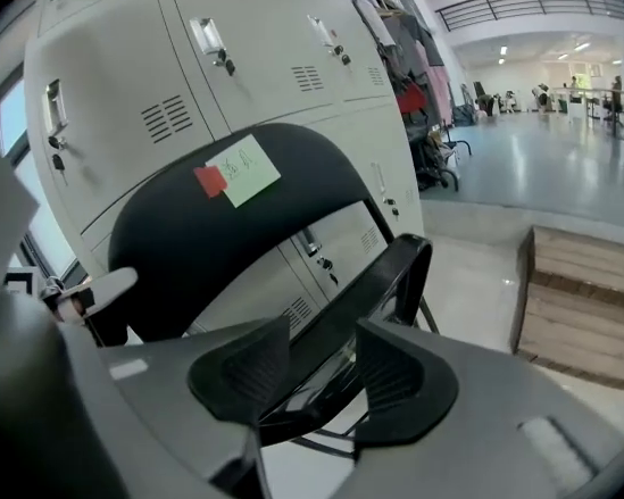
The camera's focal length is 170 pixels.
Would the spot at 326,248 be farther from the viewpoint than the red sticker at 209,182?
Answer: Yes
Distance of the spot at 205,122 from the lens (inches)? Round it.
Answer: About 8 inches
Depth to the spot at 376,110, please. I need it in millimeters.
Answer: About 392 millimeters
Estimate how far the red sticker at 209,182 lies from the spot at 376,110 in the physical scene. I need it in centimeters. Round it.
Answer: About 50 centimeters
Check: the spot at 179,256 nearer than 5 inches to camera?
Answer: No
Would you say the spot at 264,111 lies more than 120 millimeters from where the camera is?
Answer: Yes
